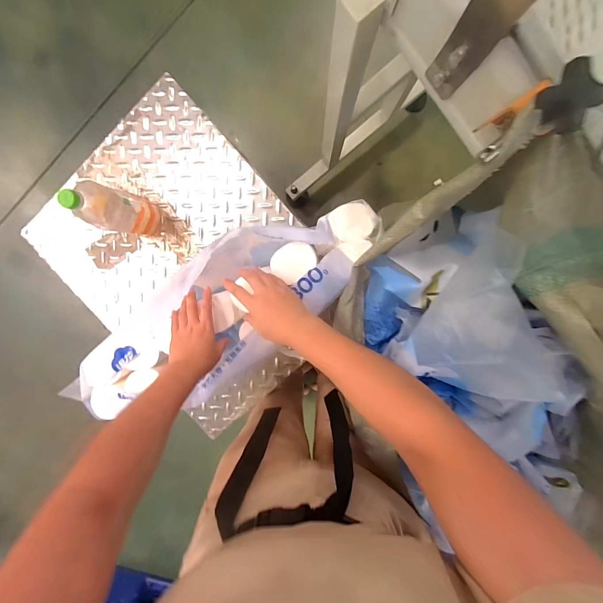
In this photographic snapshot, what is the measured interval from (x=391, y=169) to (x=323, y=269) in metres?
0.750

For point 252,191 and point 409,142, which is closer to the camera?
point 252,191

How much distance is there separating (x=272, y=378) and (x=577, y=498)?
55.5 centimetres

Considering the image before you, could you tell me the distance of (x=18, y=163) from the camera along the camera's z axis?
1197mm

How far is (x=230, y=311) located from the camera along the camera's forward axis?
0.571m

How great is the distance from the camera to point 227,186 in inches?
26.88

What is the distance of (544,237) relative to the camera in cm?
35.7

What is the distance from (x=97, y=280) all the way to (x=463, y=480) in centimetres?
78.8

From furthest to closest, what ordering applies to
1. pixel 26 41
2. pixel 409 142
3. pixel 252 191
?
pixel 26 41
pixel 409 142
pixel 252 191

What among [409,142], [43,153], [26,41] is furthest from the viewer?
[26,41]

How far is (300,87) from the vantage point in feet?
3.782

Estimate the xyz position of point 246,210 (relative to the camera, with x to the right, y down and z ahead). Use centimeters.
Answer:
(-12.0, -19.6, 68.8)

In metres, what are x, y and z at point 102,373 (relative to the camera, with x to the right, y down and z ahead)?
(-0.373, 0.135, 0.598)

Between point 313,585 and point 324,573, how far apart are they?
1.2cm

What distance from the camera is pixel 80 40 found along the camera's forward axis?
1.147 metres

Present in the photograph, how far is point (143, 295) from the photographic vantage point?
2.394 feet

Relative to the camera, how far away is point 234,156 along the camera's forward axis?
67.4 cm

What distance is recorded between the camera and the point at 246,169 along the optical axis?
2.217 feet

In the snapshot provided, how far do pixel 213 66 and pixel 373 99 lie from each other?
2.570ft

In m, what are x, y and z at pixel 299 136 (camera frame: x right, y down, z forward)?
(-0.006, -0.610, 1.178)

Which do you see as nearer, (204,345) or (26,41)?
(204,345)

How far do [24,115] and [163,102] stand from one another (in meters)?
0.913

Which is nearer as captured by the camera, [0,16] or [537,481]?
[537,481]
